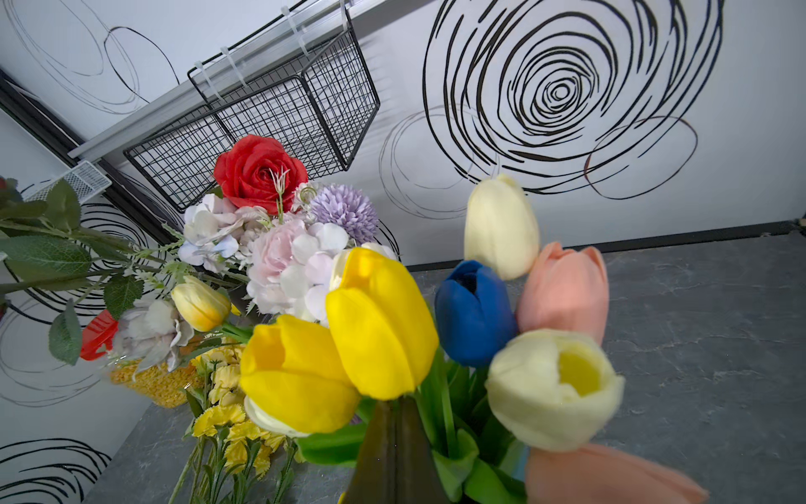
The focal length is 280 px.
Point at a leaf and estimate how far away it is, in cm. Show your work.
Location: (65, 328)
Edge pixels: (65, 308), (65, 362)
Size in pixels = 362 - 308 = 54 px
Real size ≈ 4.0 cm
Depth = focal length · real size / size in pixels = 280 · 4.0 / 54 = 20.7 cm
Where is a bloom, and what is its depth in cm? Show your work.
Location: (502, 235)
Edge pixels: (465, 227), (537, 227)
Size in pixels = 537 - 465 = 72 px
Real size ≈ 2.9 cm
Depth = focal length · real size / size in pixels = 280 · 2.9 / 72 = 11.3 cm
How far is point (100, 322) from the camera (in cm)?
50.2
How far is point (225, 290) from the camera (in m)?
0.267
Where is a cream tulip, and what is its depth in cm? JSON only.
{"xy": [555, 387], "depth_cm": 7.4}
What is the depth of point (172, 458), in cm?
49.8
